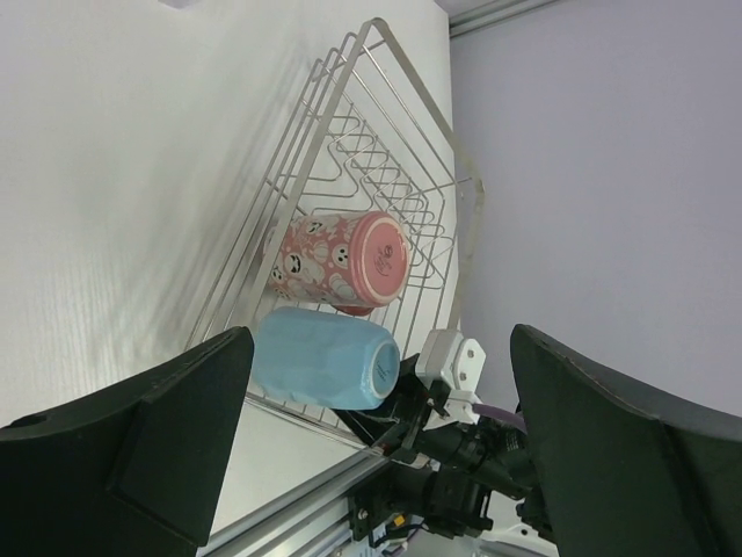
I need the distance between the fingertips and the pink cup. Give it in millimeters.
230 mm
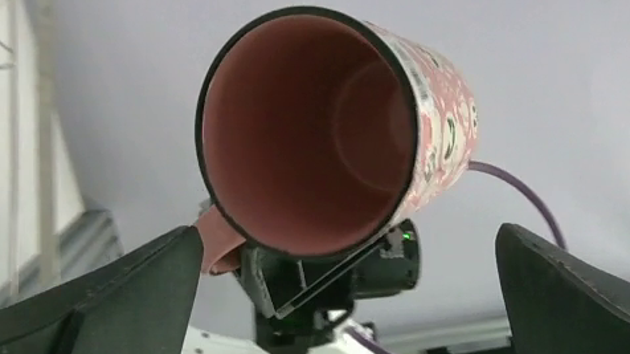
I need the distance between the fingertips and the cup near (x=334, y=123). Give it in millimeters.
116 mm
